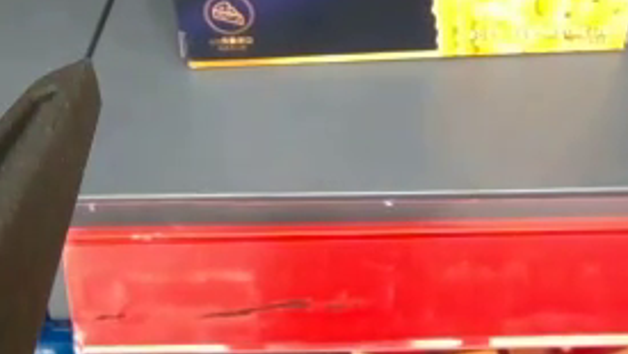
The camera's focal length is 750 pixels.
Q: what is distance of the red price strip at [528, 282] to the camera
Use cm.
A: 22.7
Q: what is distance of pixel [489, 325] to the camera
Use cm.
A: 23.4
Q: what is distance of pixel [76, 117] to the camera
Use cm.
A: 11.3
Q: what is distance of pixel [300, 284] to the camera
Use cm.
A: 22.9
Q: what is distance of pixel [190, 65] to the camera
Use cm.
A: 28.0
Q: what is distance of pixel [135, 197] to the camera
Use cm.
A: 23.1
